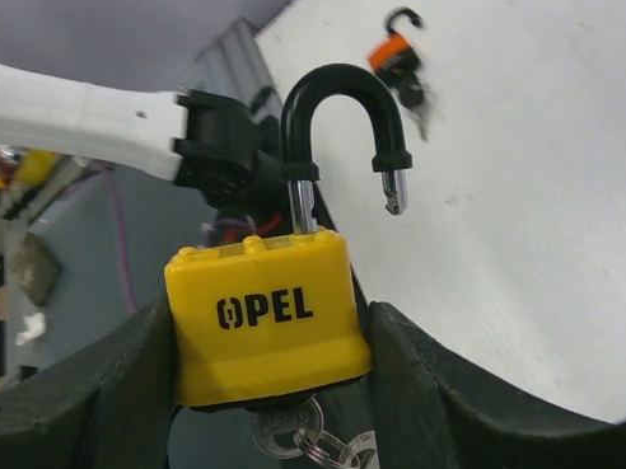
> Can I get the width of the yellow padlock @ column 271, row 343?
In reality, the yellow padlock @ column 271, row 343 is 4.2 centimeters wide.
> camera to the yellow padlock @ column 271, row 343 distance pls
The photo places the yellow padlock @ column 271, row 343 at a depth of 12.8 centimeters.
